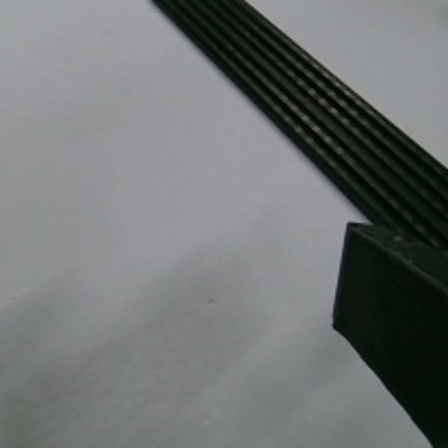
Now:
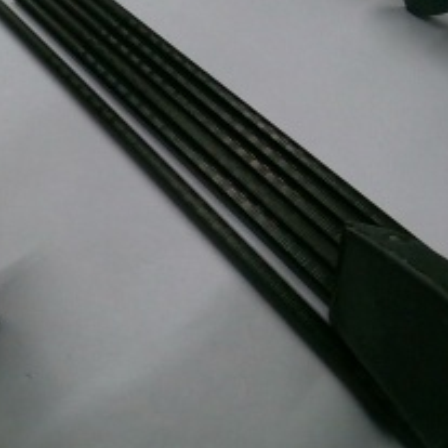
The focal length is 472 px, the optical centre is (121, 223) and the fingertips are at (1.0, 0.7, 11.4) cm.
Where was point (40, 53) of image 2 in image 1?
[193, 44]
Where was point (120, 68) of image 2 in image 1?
[261, 63]
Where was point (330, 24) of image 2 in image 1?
[429, 43]
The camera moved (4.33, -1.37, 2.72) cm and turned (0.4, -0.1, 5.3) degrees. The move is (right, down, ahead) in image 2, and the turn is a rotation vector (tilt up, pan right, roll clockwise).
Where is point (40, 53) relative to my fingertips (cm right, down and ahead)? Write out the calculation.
Same point in image 1: (193, 44)
Lens distortion: small
Without the rotation = (193, 44) rotated by (-0.4, 0.1, -5.3) degrees = (177, 42)
Shift in x = 177 − 40 = 137 px
Pixels from centre = 177 − 121 = 56 px
Depth = (focal length × move right − pixels from centre × move ahead) ÷ shift = (472 × 4.33 − 56 × 2.72) ÷ 137 = (2043.76 − 152.32) ÷ 137 = 1891.44 ÷ 137 = 13.8 cm
Right of the camera = (x − centre x) × depth ÷ focal length = (40 − 121) × 13.8 ÷ 472 = -2.4 cm
Down from the camera = (y − centre y) × depth ÷ focal length = (53 − 223) × 13.8 ÷ 472 = -5.0 cm
From the fingertips = (right, down, depth) − fingertips = (-2.4, -5.0, 13.8) − (1.0, 0.7, 11.4) = (-3.4, -5.7, 2.4) cm
Would closing now pinch that exact spot? no
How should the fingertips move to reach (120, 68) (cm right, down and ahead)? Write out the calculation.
Same point in image 1: (261, 63)
Lens distortion: small
Without the rotation = (261, 63) rotated by (-0.4, 0.1, -5.3) degrees = (246, 54)
Shift in x = 246 − 120 = 126 px
Pixels from centre = 246 − 121 = 125 px
Depth = (focal length × move right − pixels from centre × move ahead) ÷ shift = (472 × 4.33 − 125 × 2.72) ÷ 126 = (2043.76 − 340) ÷ 126 = 1703.76 ÷ 126 = 13.5 cm
Right of the camera = (x − centre x) × depth ÷ focal length = (120 − 121) × 13.5 ÷ 472 = 0.0 cm
Down from the camera = (y − centre y) × depth ÷ focal length = (68 − 223) × 13.5 ÷ 472 = -4.4 cm
From the fingertips = (right, down, depth) − fingertips = (0.0, -4.4, 13.5) − (1.0, 0.7, 11.4) = (-1.0, -5.1, 2.1) cm
Would closing now pinch that exact spot? no
